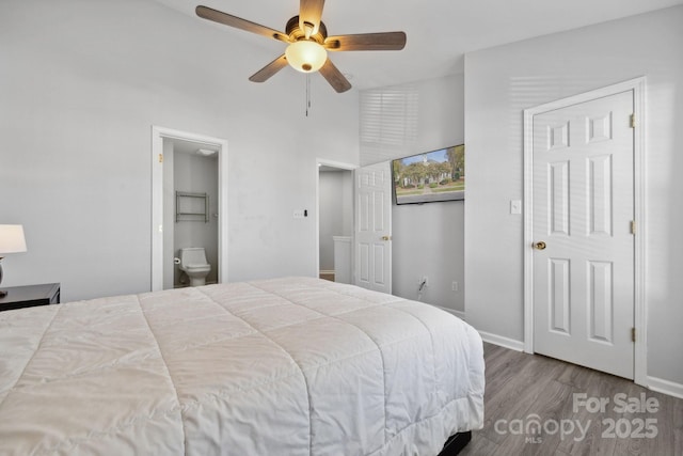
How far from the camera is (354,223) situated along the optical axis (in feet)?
15.4

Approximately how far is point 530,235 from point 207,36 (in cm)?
362

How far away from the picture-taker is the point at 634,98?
2.28 metres

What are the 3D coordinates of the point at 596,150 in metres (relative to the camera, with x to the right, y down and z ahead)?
(1.99, -0.61, 2.44)

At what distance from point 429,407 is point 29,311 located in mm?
1793

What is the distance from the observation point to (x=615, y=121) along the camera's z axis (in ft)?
7.73

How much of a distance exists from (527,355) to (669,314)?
1.00m

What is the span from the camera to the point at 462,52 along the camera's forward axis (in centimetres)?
321

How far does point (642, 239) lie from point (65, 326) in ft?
11.1

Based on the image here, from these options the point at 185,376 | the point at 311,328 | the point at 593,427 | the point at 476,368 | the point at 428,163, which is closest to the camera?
the point at 185,376

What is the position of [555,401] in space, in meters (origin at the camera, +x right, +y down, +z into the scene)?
(1.36, 1.10, 1.99)

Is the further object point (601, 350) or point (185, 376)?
point (601, 350)

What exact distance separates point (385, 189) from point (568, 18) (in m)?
2.42

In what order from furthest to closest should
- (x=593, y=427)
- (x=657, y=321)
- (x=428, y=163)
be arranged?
(x=428, y=163) > (x=657, y=321) > (x=593, y=427)

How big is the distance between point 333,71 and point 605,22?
2167mm

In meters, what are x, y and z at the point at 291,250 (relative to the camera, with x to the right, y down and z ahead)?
(-0.60, 0.27, 3.78)

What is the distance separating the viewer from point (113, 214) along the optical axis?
8.50 feet

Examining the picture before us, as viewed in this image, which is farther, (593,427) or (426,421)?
(593,427)

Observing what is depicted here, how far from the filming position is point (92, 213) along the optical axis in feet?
8.20

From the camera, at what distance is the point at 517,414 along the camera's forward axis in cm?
183

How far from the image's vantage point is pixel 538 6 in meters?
2.40

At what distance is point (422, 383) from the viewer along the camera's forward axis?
120 cm

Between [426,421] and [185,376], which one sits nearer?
[185,376]
